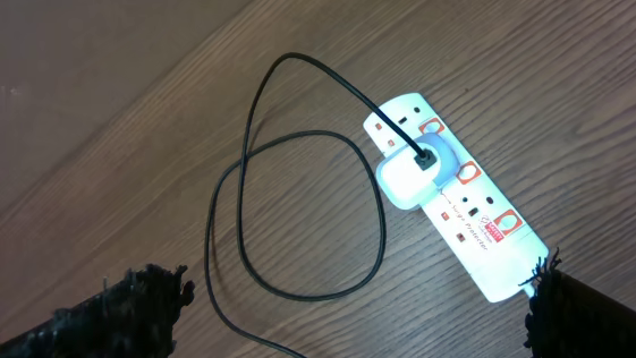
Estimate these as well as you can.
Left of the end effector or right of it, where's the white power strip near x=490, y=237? right
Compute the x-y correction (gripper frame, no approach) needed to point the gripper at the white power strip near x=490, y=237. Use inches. 4.3 right and 4.9 down
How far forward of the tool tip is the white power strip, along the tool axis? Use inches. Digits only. 7.2
